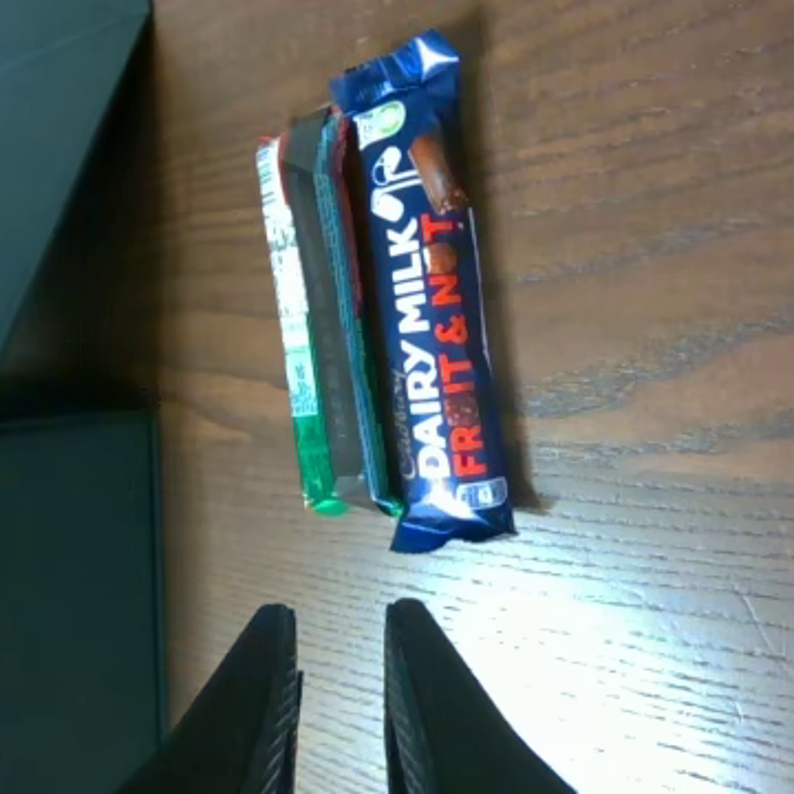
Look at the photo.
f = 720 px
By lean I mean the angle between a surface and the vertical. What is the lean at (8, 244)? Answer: 63 degrees
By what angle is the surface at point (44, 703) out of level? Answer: 88 degrees
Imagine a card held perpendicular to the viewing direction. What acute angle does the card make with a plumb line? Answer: 56 degrees
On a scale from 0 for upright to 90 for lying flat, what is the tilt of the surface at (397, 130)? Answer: 78 degrees
